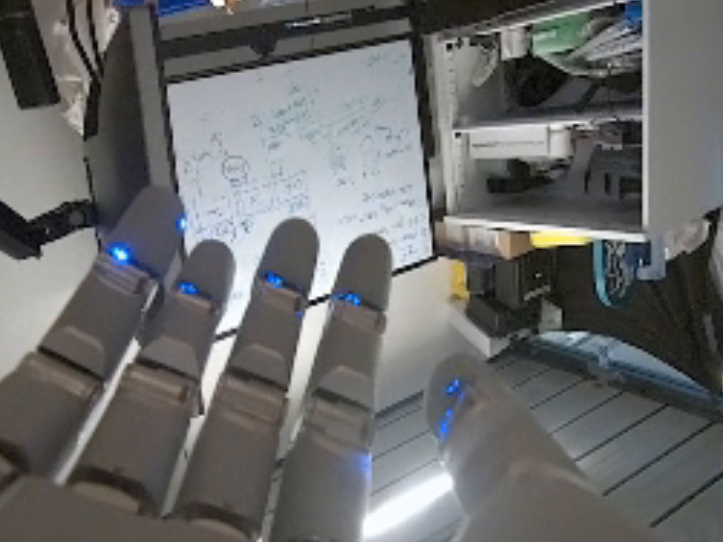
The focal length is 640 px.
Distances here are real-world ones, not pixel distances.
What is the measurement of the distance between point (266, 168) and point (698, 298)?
5.312 feet

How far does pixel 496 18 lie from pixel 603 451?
1.965 metres

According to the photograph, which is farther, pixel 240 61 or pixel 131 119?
pixel 240 61

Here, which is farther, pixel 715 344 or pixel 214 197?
pixel 715 344

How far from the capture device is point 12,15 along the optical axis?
1.739ft

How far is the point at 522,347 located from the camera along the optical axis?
3.297m

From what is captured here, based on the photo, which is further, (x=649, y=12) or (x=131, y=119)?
(x=649, y=12)

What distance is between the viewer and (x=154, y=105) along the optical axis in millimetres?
607

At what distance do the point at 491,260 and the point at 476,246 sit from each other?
0.278 ft

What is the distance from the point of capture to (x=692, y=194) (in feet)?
7.300

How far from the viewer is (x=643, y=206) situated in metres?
2.098

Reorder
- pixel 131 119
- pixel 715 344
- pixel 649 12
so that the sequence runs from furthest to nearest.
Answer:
pixel 715 344 > pixel 649 12 > pixel 131 119

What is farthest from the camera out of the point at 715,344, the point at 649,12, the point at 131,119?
the point at 715,344

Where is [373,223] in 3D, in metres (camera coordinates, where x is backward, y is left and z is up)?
(-2.466, -0.039, 0.153)

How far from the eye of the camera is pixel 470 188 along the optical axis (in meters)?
2.739

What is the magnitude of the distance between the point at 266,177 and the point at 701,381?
1813mm

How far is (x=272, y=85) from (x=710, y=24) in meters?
1.391

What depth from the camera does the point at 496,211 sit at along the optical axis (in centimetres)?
256.9

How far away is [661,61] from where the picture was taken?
2.054 m

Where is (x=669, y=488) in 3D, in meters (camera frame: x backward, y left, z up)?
(-2.192, -1.071, -0.708)

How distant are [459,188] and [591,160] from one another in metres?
0.543

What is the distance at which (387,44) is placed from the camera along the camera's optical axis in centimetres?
241.2

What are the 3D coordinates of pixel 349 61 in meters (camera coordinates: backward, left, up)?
(-2.335, 0.046, 0.653)
